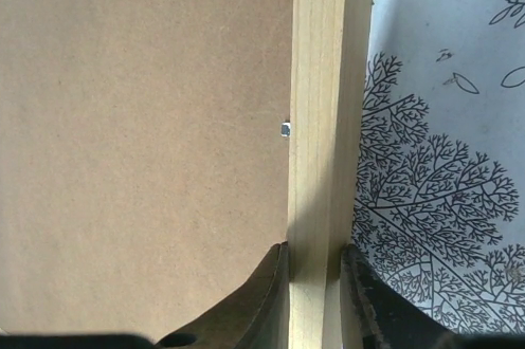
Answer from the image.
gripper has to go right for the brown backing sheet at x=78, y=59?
No.
